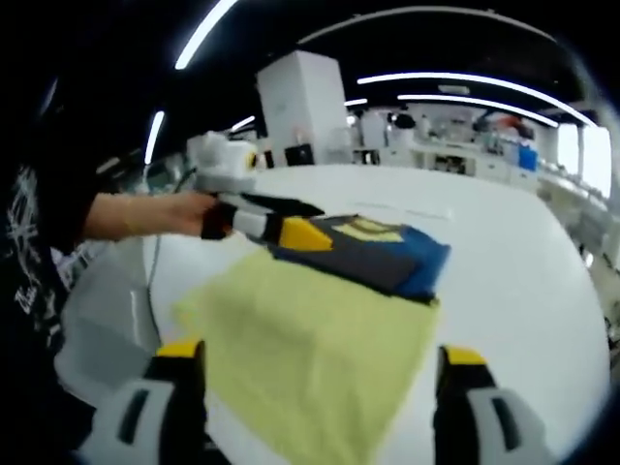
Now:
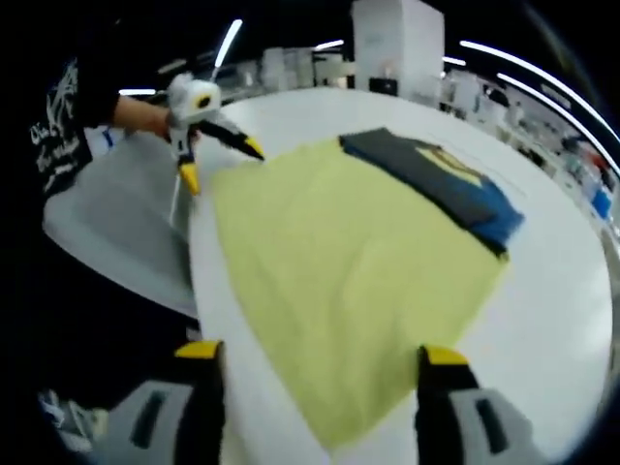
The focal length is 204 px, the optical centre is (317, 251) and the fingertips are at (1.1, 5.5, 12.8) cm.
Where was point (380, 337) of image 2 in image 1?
[344, 413]
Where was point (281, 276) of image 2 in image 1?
[258, 391]
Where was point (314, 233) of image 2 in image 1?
[268, 351]
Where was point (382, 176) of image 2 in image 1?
[309, 273]
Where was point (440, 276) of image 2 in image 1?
[376, 349]
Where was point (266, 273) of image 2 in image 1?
[245, 391]
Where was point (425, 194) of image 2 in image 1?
[349, 277]
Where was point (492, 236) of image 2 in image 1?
[419, 288]
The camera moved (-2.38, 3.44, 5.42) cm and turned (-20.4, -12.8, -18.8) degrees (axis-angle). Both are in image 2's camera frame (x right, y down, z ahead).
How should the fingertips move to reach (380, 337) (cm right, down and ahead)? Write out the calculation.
Same point in image 1: (344, 413)
Lens distortion: too large to triangulate
Depth by eye ≈ 12.6 cm
Right of the camera ≈ 4.3 cm
Down from the camera ≈ 5.9 cm
Offset = (right, down, depth) - fingertips = (4.3, 5.9, 12.6) - (1.1, 5.5, 12.8) = (3.2, 0.4, -0.2) cm
If I closed now, would that point be between the fingertips? maybe
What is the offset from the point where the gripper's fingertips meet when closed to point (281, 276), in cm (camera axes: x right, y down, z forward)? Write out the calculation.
Same point in image 1: (258, 391)
Lens distortion: too large to triangulate
Depth by eye ≈ 16.3 cm
Right of the camera ≈ -3.0 cm
Down from the camera ≈ 2.1 cm
Offset = (right, down, depth) - fingertips = (-3.0, 2.1, 16.3) - (1.1, 5.5, 12.8) = (-4.1, -3.4, 3.5) cm
If I closed now, would that point be between the fingertips? no
